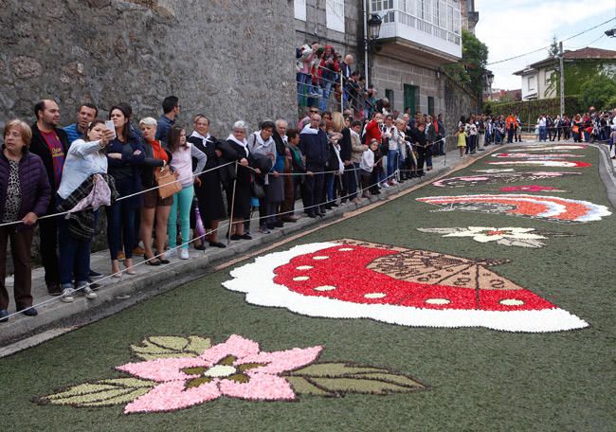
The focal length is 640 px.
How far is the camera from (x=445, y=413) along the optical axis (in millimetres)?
3428

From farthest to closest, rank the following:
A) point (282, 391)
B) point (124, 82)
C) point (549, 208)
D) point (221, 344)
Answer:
point (549, 208), point (124, 82), point (221, 344), point (282, 391)

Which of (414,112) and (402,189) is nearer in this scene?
(402,189)

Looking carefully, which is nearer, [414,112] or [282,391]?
[282,391]

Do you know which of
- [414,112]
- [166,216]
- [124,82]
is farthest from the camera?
[414,112]

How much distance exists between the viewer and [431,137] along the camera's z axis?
2184 cm

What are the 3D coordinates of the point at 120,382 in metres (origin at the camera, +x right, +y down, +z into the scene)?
(-1.21, 1.07, 4.11)

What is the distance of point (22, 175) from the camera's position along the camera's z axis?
567 cm

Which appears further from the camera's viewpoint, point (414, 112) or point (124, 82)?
point (414, 112)

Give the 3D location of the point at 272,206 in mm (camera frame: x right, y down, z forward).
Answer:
(-568, -159, 10188)

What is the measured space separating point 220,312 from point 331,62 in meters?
12.3

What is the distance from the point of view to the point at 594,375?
3.92 metres

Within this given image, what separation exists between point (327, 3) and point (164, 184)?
1521cm

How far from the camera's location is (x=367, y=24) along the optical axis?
77.2 feet

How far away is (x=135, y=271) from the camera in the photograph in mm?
7090

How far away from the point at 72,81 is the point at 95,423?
592 centimetres

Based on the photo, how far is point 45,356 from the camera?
475cm

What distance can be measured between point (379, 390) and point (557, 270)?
11.9 feet

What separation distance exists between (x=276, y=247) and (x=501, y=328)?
448 cm

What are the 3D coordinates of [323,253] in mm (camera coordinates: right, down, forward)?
(200, 480, 8172)

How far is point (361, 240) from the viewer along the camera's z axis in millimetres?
8984

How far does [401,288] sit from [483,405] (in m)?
2.68

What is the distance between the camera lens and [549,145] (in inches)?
1156
